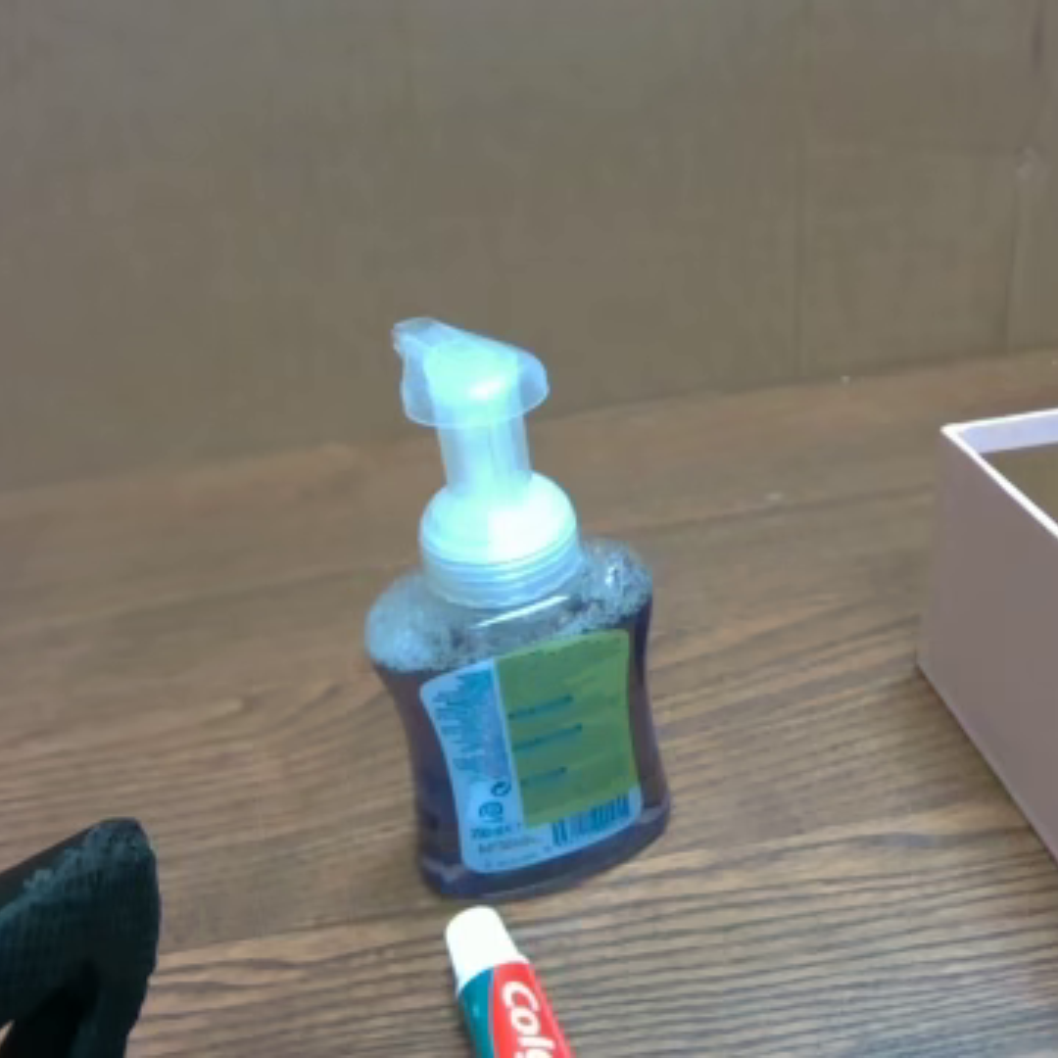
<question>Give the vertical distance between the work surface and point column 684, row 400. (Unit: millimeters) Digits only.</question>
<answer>0</answer>
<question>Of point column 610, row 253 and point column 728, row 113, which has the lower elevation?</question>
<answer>point column 610, row 253</answer>
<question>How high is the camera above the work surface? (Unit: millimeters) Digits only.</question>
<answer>247</answer>
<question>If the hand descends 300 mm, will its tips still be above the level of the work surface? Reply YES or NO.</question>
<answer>NO.</answer>
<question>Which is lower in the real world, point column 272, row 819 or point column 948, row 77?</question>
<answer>point column 272, row 819</answer>
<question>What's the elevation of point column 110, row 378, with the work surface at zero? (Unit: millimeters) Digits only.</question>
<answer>61</answer>
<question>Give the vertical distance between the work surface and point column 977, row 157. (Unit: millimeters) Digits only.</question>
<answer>131</answer>
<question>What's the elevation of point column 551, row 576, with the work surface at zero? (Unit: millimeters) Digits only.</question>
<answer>109</answer>
